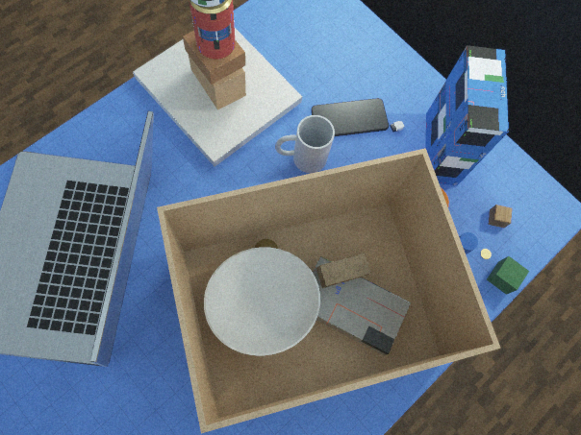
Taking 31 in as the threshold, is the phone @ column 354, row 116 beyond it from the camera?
Yes.

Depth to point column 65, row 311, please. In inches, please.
Along the camera's viewing axis, point column 65, row 311 is 34.7 in out.

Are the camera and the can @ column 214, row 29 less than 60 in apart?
Yes.

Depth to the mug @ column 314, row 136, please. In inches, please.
The camera's distance to the mug @ column 314, row 136 comes out to 39.1 in.

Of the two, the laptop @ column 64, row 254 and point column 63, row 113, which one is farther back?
Seen from the camera, of the laptop @ column 64, row 254 and point column 63, row 113 the further one is point column 63, row 113.

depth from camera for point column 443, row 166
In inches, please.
The photo places point column 443, row 166 at a depth of 36.9 in.

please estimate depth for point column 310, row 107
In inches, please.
Measured from the camera, point column 310, row 107 is 41.2 in away.

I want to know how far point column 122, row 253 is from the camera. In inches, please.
Seen from the camera, point column 122, row 253 lies at a depth of 28.6 in.

